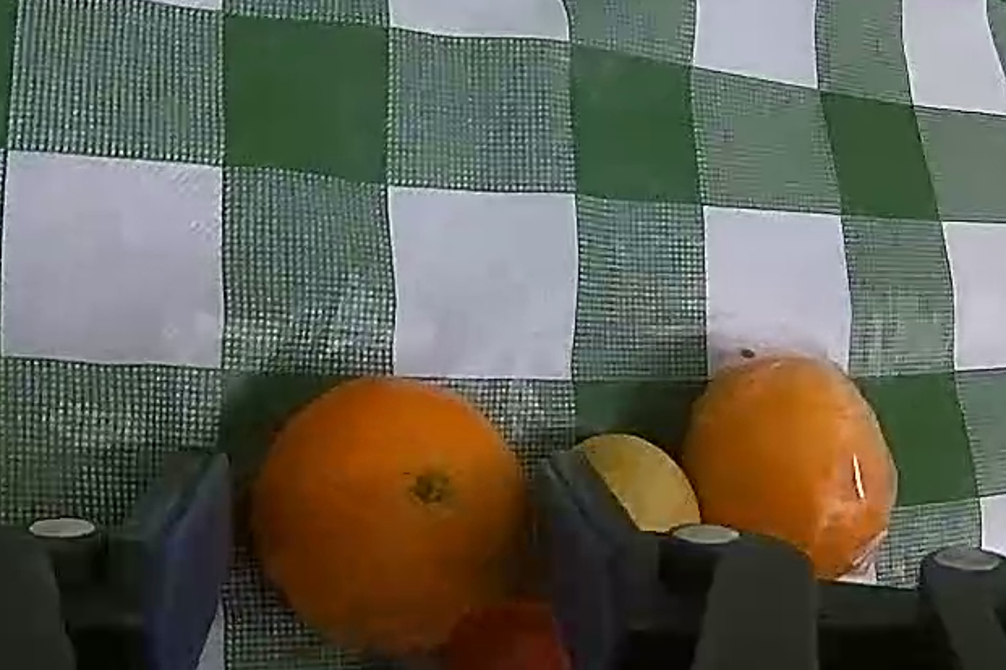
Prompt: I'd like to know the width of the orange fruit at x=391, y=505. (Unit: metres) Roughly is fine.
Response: About 0.04 m, judging by the image.

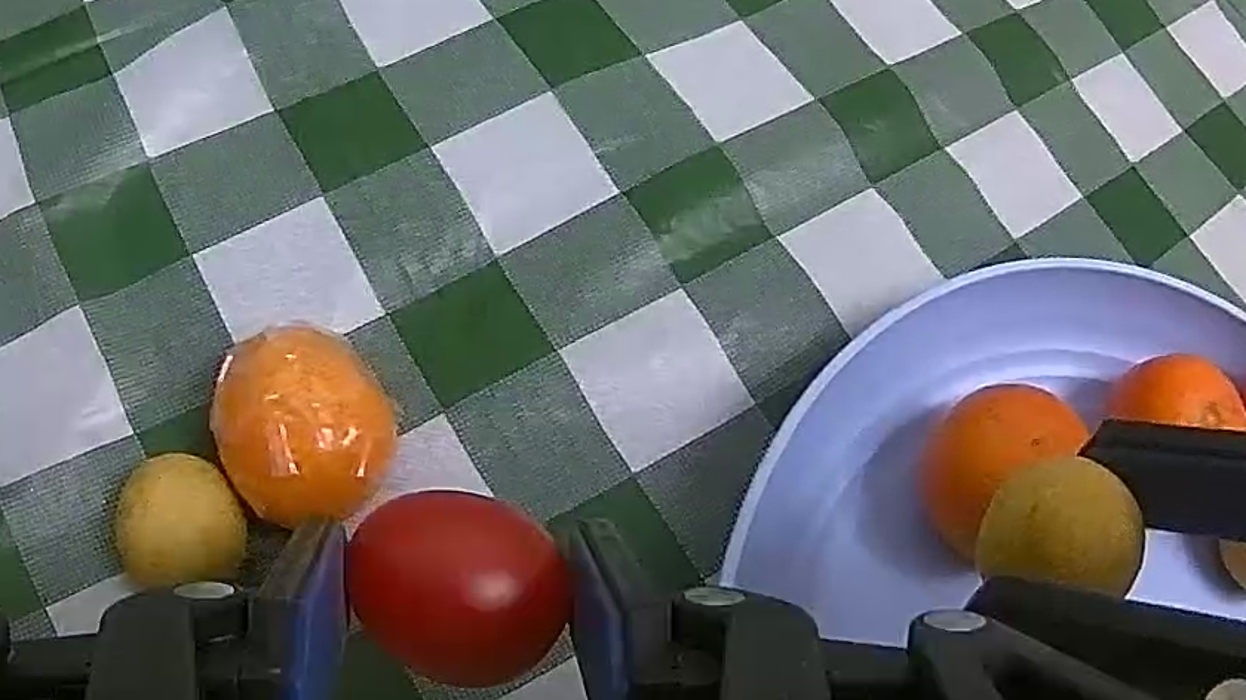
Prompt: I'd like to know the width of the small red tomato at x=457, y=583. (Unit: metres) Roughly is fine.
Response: About 0.03 m, judging by the image.

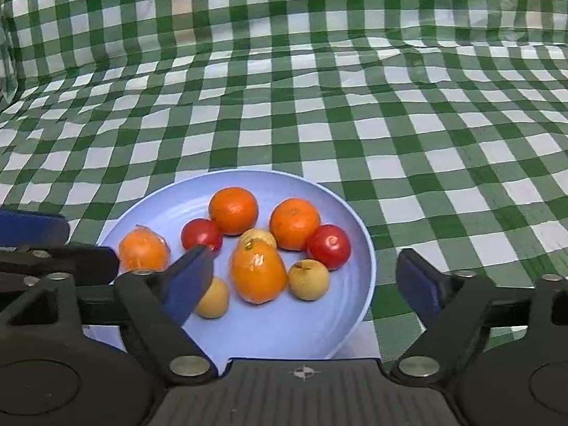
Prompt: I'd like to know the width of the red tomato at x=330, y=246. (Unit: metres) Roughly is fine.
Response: About 0.03 m, judging by the image.

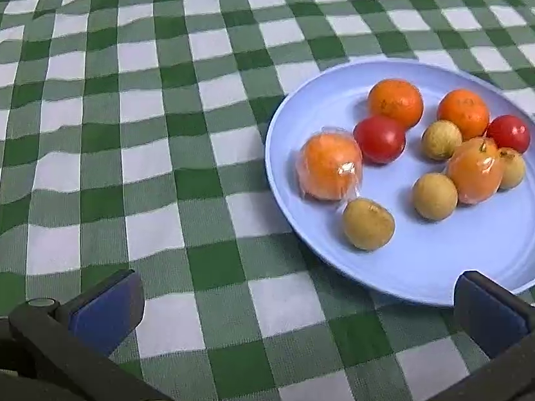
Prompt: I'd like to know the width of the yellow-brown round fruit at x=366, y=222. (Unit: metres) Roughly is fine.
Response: About 0.03 m, judging by the image.

